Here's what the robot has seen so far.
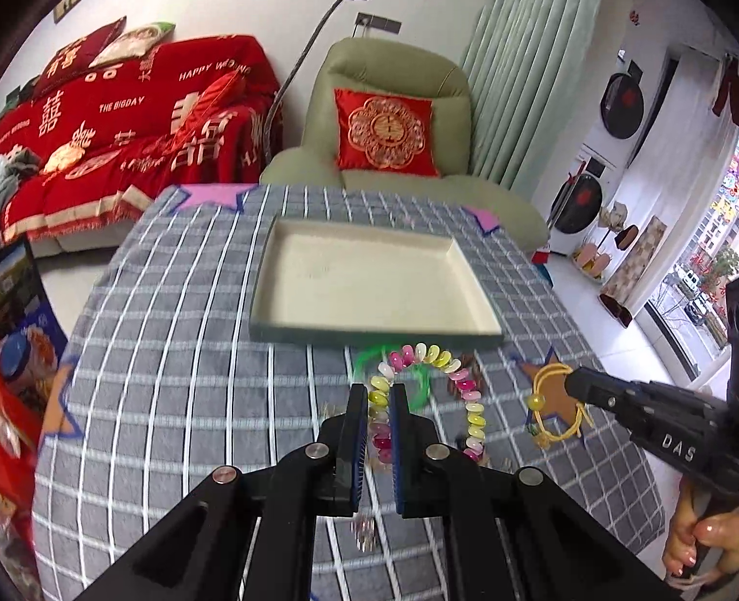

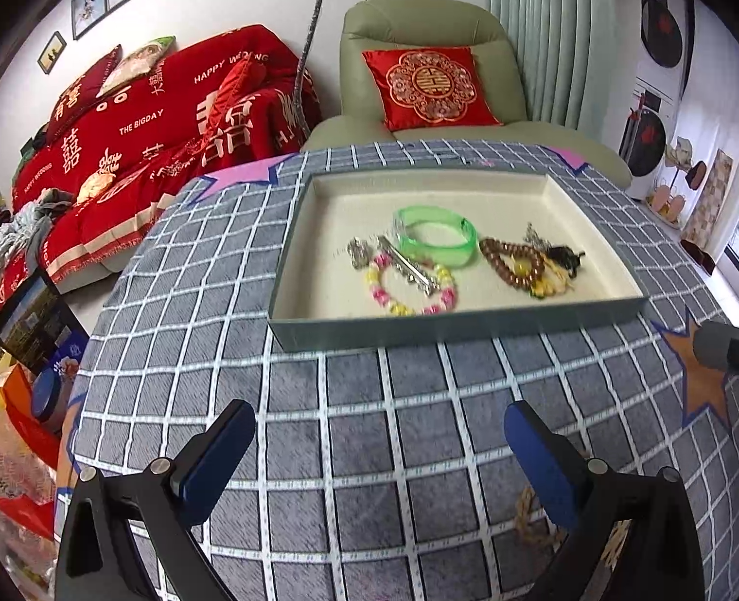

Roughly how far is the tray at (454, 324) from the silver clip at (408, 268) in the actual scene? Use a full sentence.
The 3D distance between the tray at (454, 324) and the silver clip at (408, 268) comes to 70 millimeters.
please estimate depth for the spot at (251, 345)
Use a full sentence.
As far as I can tell, the spot at (251, 345) is 205 millimeters from the camera.
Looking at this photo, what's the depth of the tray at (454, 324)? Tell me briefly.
The tray at (454, 324) is at a depth of 174 millimeters.
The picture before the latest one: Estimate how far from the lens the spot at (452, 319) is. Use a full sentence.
The spot at (452, 319) lies at roughly 377 millimeters from the camera.
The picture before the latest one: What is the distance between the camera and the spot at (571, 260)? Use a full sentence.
The camera is separated from the spot at (571, 260) by 2066 millimeters.
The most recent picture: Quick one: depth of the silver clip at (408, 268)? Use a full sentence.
The silver clip at (408, 268) is at a depth of 229 millimeters.
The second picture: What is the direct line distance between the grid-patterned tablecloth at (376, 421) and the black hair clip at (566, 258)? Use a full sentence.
The grid-patterned tablecloth at (376, 421) and the black hair clip at (566, 258) are 208 millimeters apart.
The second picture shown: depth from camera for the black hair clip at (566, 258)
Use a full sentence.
The range from the camera to the black hair clip at (566, 258) is 221 millimeters.
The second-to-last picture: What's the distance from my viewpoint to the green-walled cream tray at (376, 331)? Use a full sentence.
The distance between the lens and the green-walled cream tray at (376, 331) is 294 millimeters.
